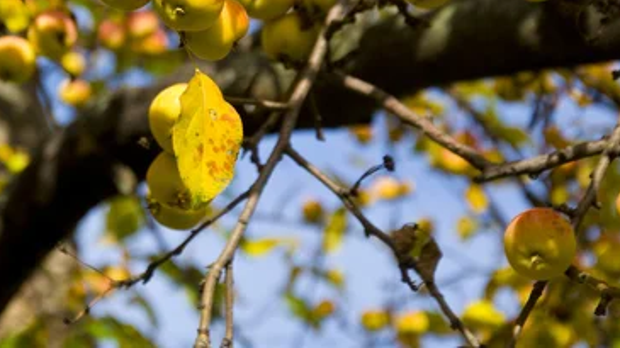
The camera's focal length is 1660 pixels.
### i wonder if the ripe apple seen at (541,243) is wider than 85 millimeters
Return JSON.
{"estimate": false}

### What is the real-world size of the yellow leaf seen at (206,140) at its longest? Give it in millimetres. No need to be exact. Return JSON.
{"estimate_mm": 57}

### How far is the yellow leaf seen at (206,140) from where the picture was taken? Give it in millimetres. No need to be exact. Return JSON.
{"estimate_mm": 732}

### Planning a pinch grasp: is the yellow leaf seen at (206,140) narrower than the 51 millimeters finger gap? Return JSON.
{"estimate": true}

### How long would a straight line from the yellow leaf seen at (206,140) to the ripe apple seen at (541,243) be? Give it in millimetres. No need to be exact. Return JSON.
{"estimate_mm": 200}

